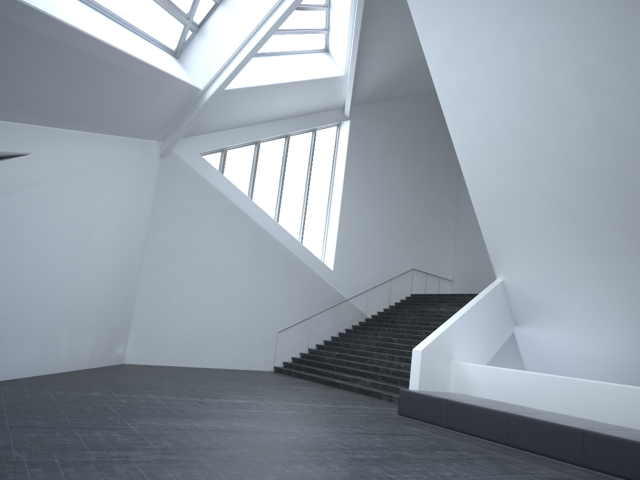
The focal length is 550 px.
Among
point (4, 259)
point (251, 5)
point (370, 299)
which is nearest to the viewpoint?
point (4, 259)

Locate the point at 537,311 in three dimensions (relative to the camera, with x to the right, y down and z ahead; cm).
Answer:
(668, 220, 1706)

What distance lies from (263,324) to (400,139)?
10.6 metres

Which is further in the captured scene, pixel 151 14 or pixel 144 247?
pixel 144 247

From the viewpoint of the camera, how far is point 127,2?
10.3m

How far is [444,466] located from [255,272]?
11867 mm

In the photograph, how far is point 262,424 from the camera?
25.2 feet

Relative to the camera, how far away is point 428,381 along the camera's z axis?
41.7 feet

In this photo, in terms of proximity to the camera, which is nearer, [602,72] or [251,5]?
[602,72]

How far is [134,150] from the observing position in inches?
524

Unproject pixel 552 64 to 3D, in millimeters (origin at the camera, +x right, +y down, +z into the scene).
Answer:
(4403, -3316, 10483)

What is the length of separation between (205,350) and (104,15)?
31.4 ft

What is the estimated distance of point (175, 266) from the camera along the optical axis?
50.8ft

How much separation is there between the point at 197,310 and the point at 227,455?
35.0 ft

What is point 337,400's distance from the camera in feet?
38.9

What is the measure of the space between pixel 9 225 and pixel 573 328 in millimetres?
14604

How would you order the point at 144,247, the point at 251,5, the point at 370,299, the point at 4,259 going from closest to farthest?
the point at 4,259, the point at 251,5, the point at 144,247, the point at 370,299

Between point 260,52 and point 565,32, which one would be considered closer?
point 565,32

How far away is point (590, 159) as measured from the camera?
1135cm

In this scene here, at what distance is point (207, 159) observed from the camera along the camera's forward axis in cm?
1712

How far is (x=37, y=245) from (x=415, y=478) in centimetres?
727

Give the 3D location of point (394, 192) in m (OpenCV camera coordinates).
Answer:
(3.11, -1.98, 23.30)

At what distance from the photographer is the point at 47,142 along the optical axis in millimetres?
9602
